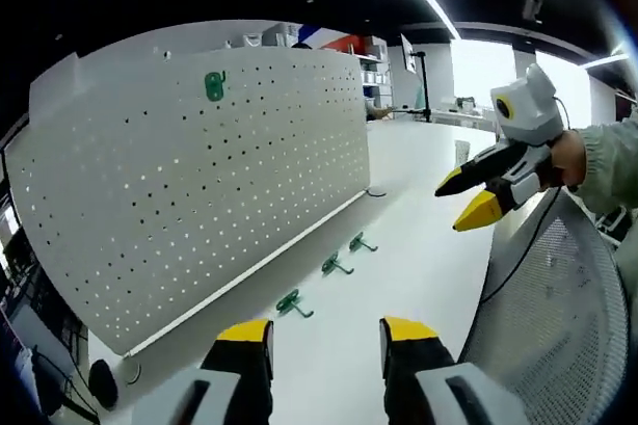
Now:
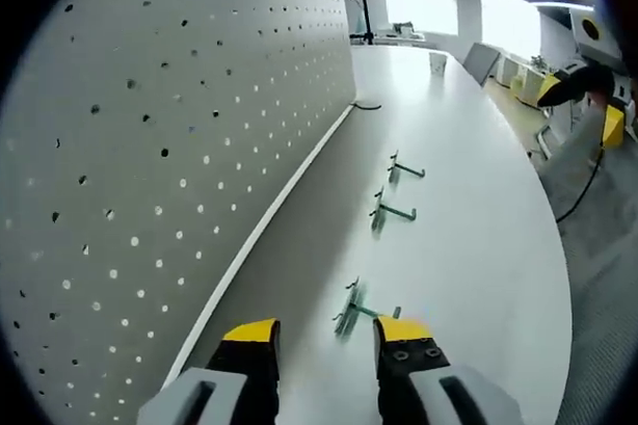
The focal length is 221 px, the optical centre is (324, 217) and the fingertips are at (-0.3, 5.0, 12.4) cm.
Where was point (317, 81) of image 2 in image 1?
[329, 165]
